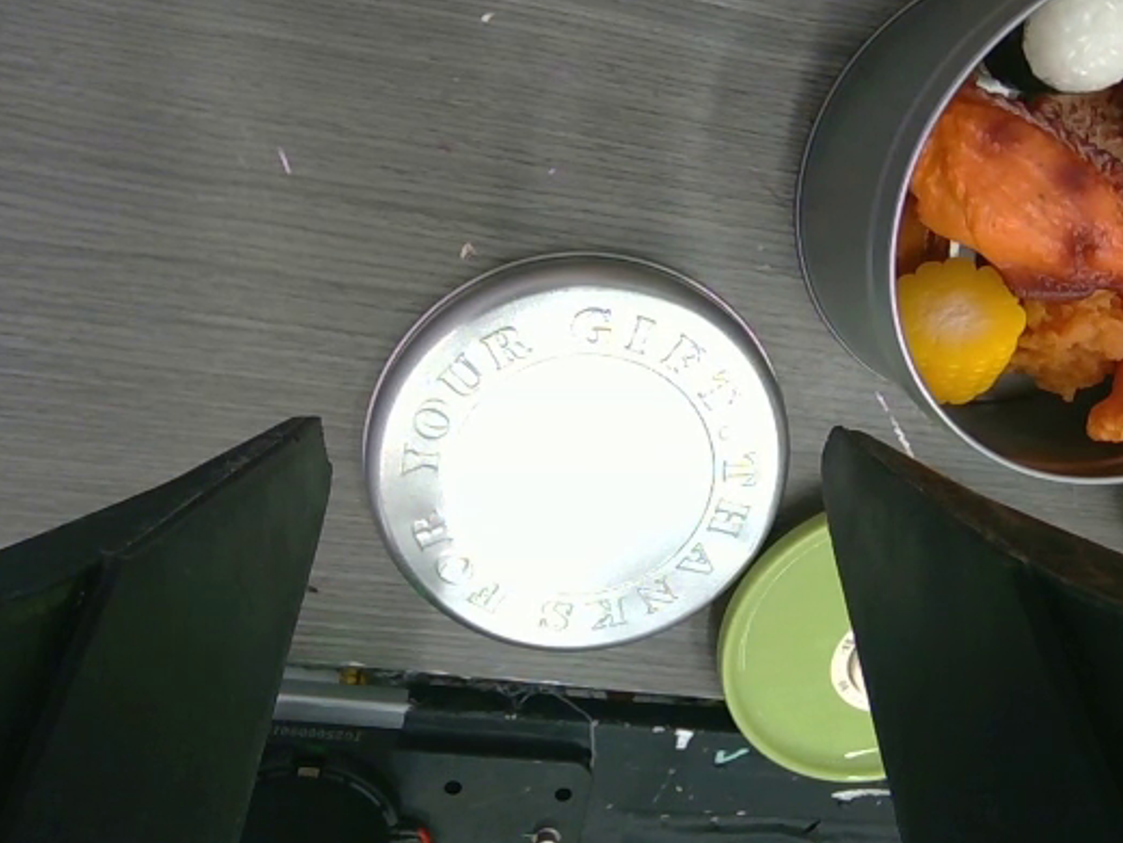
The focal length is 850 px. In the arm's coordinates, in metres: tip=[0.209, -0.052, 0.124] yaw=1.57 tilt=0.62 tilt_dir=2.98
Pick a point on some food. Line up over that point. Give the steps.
Food: pixel (962, 318)
Where the gripper would land: (537, 310)
Gap right in the picture ≈ 0.114 m
Gap up in the picture ≈ 0.003 m
Picture right, in the arm's axes = (cos(yaw), sin(yaw)) = (cos(1.57), sin(1.57)) = (0.001, 1.000)
Picture up, in the arm's axes = (-sin(yaw), cos(yaw)) = (-1.000, 0.001)
Move = gap right * picture right + gap up * picture up = 0.114 * (0.001, 1.000) + 0.003 * (-1.000, 0.001) = (-0.003, 0.114) m
New position = tip + move = (0.209, -0.052) + (-0.003, 0.114) = (0.206, 0.062) m
Distance to move = sqrt((-0.003)^2 + 0.114^2) = 0.114 m
Already lined up (within 0.02 m)? 0.114 >= 0.02, so no
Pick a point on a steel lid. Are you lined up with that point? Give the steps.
Steel lid: pixel (577, 424)
Where the gripper would land: (537, 310)
Gap right in the picture ≈ 0.013 m
Gap up in the picture ≈ -0.036 m
Picture right, in the arm's axes = (cos(yaw), sin(yaw)) = (cos(1.57), sin(1.57)) = (0.001, 1.000)
Picture up, in the arm's axes = (-sin(yaw), cos(yaw)) = (-1.000, 0.001)
Move = gap right * picture right + gap up * picture up = 0.013 * (0.001, 1.000) + (-0.036) * (-1.000, 0.001) = (0.036, 0.013) m
New position = tip + move = (0.209, -0.052) + (0.036, 0.013) = (0.245, -0.039) m
Distance to move = sqrt(0.036^2 + 0.013^2) = 0.038 m
Lined up (within 0.02 m)? 0.038 >= 0.02, so no
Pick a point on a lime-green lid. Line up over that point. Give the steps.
Lime-green lid: pixel (789, 662)
Where the gripper would land: (537, 310)
Gap right in the picture ≈ 0.088 m
Gap up in the picture ≈ -0.129 m
Picture right, in the arm's axes = (cos(yaw), sin(yaw)) = (cos(1.57), sin(1.57)) = (0.001, 1.000)
Picture up, in the arm's axes = (-sin(yaw), cos(yaw)) = (-1.000, 0.001)
Move = gap right * picture right + gap up * picture up = 0.088 * (0.001, 1.000) + (-0.129) * (-1.000, 0.001) = (0.129, 0.088) m
New position = tip + move = (0.209, -0.052) + (0.129, 0.088) = (0.338, 0.036) m
Distance to move = sqrt(0.129^2 + 0.088^2) = 0.156 m
Already lined up (within 0.02 m)? 0.156 >= 0.02, so no
